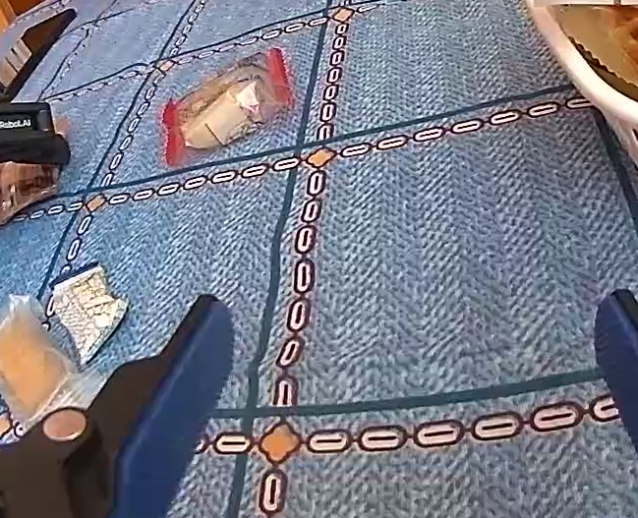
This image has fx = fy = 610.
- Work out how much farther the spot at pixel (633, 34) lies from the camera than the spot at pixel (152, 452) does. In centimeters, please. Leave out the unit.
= 5.5
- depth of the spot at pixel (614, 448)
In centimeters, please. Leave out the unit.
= 13.4
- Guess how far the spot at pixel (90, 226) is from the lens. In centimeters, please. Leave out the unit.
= 28.8
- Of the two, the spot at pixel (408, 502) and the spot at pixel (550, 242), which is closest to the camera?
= spot at pixel (408, 502)
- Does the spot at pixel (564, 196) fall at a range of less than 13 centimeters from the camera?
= Nope.
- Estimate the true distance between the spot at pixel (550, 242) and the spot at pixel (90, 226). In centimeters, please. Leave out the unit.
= 21.6
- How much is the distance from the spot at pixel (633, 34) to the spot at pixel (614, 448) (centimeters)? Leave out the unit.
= 11.1
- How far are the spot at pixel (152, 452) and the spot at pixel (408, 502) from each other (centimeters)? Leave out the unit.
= 8.8
